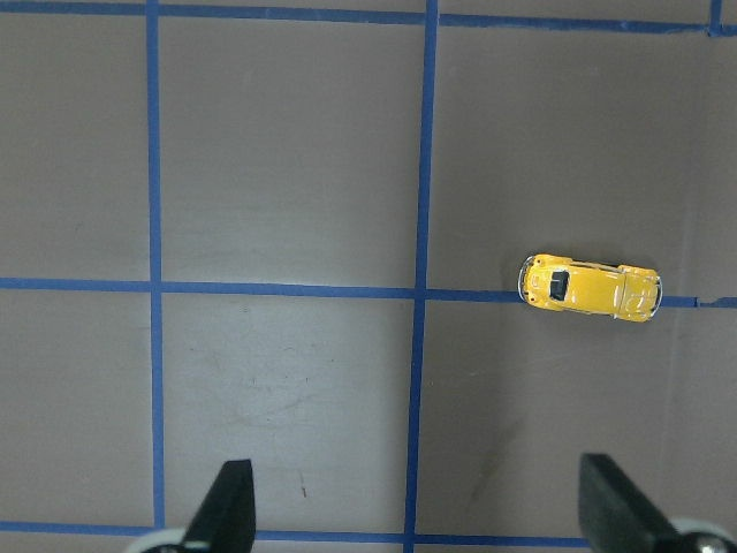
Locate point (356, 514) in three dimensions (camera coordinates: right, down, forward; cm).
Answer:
(-1.5, 22.7, 51.5)

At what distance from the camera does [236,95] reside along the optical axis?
18.41 inches

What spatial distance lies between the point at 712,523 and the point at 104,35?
0.72 m

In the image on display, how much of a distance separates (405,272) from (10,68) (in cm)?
39.0

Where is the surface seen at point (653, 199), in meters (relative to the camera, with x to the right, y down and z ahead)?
(0.254, -0.071, 0.480)

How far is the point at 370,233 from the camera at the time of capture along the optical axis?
1.582ft

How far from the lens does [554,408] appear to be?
50.3 cm

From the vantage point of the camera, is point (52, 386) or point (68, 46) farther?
point (52, 386)

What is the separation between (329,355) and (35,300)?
0.902 feet

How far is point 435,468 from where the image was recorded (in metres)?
0.51

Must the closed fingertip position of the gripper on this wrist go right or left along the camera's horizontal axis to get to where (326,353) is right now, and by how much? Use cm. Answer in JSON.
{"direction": "left", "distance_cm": 5.4}

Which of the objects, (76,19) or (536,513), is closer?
(76,19)

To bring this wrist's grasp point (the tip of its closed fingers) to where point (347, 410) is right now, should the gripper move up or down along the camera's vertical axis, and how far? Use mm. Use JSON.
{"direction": "down", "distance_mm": 67}

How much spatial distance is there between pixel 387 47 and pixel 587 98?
181 millimetres

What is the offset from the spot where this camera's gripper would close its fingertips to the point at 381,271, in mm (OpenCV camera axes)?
(-3, -64, 326)

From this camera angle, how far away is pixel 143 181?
0.48 meters

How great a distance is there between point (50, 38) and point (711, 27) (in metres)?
0.57

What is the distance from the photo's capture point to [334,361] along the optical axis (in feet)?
1.63

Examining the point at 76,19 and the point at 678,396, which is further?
the point at 678,396

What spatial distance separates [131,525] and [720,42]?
0.70 m

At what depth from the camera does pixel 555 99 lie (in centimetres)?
46.9

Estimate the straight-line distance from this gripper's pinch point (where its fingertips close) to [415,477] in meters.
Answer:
0.38

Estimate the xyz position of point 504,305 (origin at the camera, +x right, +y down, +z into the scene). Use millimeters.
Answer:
(123, 25, 492)

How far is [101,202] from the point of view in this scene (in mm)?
478

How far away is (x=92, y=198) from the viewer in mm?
478
